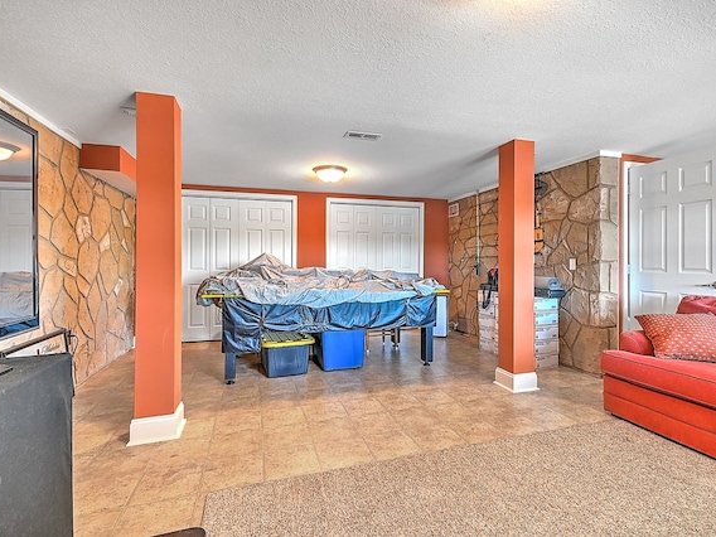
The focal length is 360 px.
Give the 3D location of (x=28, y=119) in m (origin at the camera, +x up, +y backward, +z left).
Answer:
(1.13, -2.83, 2.49)

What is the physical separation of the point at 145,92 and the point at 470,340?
500 cm

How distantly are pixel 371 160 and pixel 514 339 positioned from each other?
2.49 m

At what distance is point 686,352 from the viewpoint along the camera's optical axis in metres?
2.45

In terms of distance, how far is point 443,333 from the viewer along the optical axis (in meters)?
5.78

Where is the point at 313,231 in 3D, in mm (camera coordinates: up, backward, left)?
(617, -6003, 728)

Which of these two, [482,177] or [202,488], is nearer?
[202,488]

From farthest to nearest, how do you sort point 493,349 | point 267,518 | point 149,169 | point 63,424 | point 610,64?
point 493,349 → point 149,169 → point 610,64 → point 267,518 → point 63,424

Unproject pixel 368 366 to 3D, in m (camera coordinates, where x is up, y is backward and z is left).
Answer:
(-1.16, -4.26, -0.14)

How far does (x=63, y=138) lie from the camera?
3.37 metres

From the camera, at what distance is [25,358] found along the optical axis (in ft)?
3.69

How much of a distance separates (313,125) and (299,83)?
2.35 feet

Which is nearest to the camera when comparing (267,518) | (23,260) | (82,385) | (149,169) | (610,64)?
(23,260)

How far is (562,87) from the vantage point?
2.37 metres

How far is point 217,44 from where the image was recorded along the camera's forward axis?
1.98 m

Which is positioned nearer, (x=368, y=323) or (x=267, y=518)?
(x=267, y=518)

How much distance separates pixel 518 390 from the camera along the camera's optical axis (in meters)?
3.29

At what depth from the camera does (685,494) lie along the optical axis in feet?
5.75

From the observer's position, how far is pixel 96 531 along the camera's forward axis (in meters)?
1.66

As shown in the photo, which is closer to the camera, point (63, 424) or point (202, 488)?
point (63, 424)

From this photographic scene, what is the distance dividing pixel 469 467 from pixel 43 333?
3431 mm

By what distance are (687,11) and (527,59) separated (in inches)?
27.8

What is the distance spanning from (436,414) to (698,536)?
1.59 metres
